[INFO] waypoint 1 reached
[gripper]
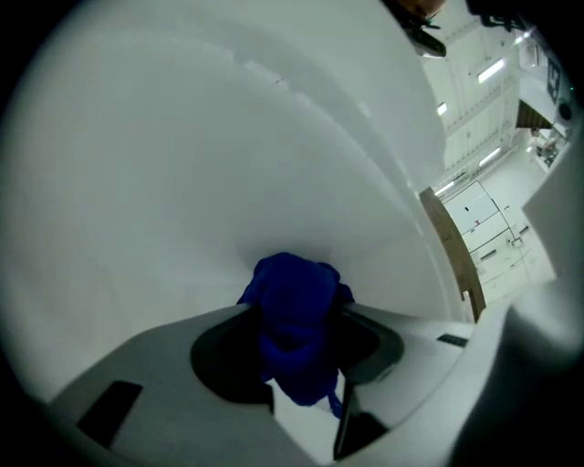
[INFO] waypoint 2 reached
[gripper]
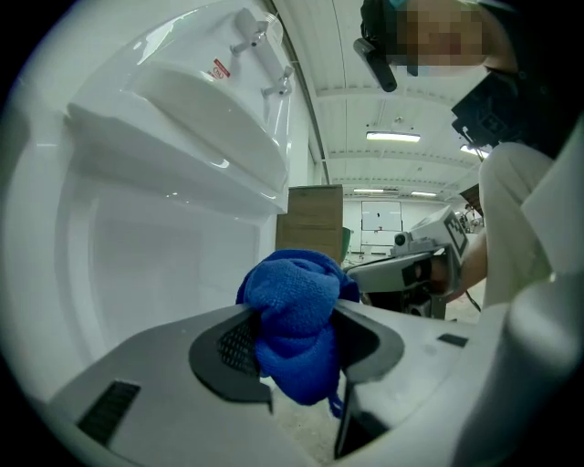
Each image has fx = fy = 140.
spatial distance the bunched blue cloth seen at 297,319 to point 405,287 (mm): 108
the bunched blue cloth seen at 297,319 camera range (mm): 77
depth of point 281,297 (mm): 80
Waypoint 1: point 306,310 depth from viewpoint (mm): 69
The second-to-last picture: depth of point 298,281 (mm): 74
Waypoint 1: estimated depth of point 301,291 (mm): 72
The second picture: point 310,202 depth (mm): 954
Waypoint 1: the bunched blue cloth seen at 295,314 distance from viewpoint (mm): 68
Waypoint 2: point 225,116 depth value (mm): 86
